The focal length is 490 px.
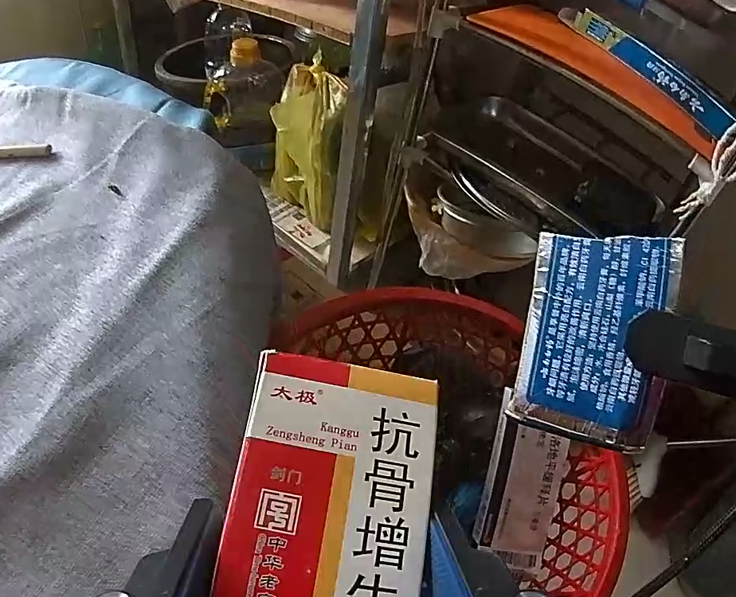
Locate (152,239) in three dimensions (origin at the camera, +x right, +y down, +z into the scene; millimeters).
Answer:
(-108, -33, 233)

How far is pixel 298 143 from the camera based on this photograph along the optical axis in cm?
71.3

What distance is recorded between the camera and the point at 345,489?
0.105m

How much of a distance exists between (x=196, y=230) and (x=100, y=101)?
16.0 centimetres

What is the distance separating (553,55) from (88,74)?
1.412 feet

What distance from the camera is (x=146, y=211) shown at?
24.6 cm

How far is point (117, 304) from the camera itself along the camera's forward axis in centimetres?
20.7

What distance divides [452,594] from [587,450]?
9.30 inches

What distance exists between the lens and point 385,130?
618 mm

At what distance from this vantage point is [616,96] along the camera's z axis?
1.285ft

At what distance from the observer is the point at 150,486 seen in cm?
16.2

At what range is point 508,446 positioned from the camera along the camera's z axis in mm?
285

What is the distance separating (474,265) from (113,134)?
50.3 cm

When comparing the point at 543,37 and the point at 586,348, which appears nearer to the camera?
the point at 586,348

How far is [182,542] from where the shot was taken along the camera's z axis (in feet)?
0.286

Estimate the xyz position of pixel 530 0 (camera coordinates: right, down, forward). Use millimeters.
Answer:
(242, -441, 590)

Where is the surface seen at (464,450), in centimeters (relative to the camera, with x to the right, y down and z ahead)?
(6.6, 10.0, 31.3)

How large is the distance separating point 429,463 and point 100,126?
11.95 inches

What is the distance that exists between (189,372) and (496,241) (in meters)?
0.525

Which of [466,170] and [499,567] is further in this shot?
[466,170]

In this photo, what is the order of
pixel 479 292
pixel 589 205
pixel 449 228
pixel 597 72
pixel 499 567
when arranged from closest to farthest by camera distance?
pixel 499 567, pixel 597 72, pixel 589 205, pixel 449 228, pixel 479 292

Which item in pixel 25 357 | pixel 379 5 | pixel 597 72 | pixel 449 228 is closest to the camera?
pixel 25 357

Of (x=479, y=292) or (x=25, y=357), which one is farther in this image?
(x=479, y=292)
